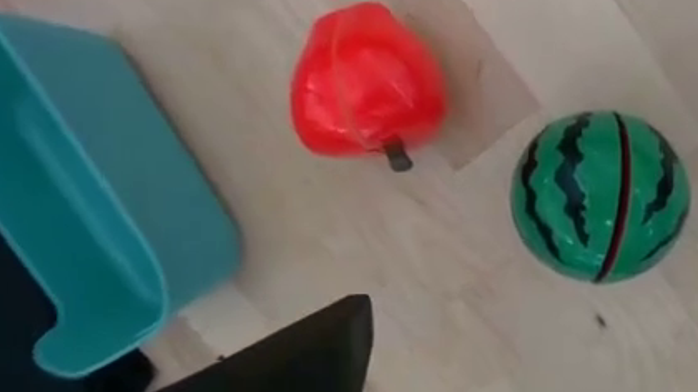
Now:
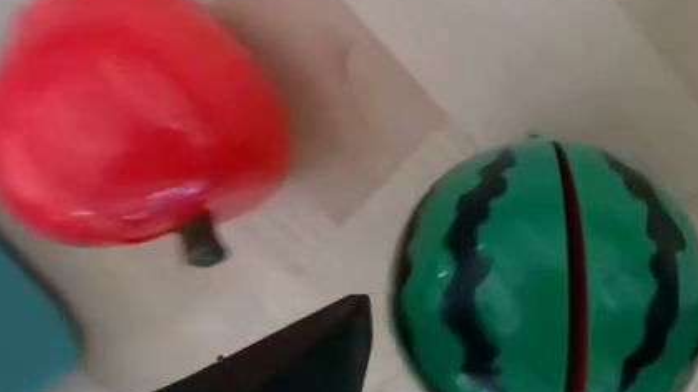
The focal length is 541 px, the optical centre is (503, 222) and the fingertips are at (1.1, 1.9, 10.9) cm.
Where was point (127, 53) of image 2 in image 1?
[377, 48]
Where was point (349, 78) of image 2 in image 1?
[481, 79]
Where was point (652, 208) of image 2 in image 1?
[666, 151]
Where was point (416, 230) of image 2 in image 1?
[538, 145]
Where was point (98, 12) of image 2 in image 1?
[362, 23]
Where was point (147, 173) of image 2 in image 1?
[380, 110]
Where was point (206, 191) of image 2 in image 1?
[407, 126]
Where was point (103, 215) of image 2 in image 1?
[353, 131]
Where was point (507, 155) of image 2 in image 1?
[588, 112]
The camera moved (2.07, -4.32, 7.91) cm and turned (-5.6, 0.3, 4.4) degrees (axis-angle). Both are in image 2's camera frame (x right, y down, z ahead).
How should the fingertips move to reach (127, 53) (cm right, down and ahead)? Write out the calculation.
Same point in image 1: (377, 48)
Lens distortion: small
With the camera's turn undone = (377, 48) rotated by (5.6, -0.3, -4.4) degrees = (354, -2)
Parallax in x = 354 - 127 = 227 px
Pixels from centre = 354 - 503 = -149 px
Depth = (focal length * move right - pixels from centre * move ahead) / parallax = (541 * 2.07 - (-149) * 7.91) / 227 = (1119.87 - (-1178.59)) / 227 = 2298.46 / 227 = 10.1 cm
Right of the camera = (x - centre x) * depth / focal length = (127 - 503) * 10.1 / 541 = -7.0 cm
Down from the camera = (y - centre y) * depth / focal length = (53 - 222) * 10.1 / 541 = -3.2 cm
Offset = (right, down, depth) - fingertips = (-7.0, -3.2, 10.1) - (1.1, 1.9, 10.9) = (-8.1, -5.1, -0.8) cm
Between the fingers? no
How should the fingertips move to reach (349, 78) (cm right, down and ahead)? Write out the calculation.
Same point in image 1: (481, 79)
Lens distortion: small
With the camera's turn undone = (481, 79) rotated by (5.6, -0.3, -4.4) degrees = (464, 23)
Parallax in x = 464 - 349 = 115 px
Pixels from centre = 464 - 503 = -39 px
Depth = (focal length * move right - pixels from centre * move ahead) / parallax = (541 * 2.07 - (-39) * 7.91) / 115 = (1119.87 - (-308.49)) / 115 = 1428.36 / 115 = 12.4 cm
Right of the camera = (x - centre x) * depth / focal length = (349 - 503) * 12.4 / 541 = -3.5 cm
Down from the camera = (y - centre y) * depth / focal length = (78 - 222) * 12.4 / 541 = -3.3 cm
Offset = (right, down, depth) - fingertips = (-3.5, -3.3, 12.4) - (1.1, 1.9, 10.9) = (-4.6, -5.2, 1.5) cm
Between the fingers? no
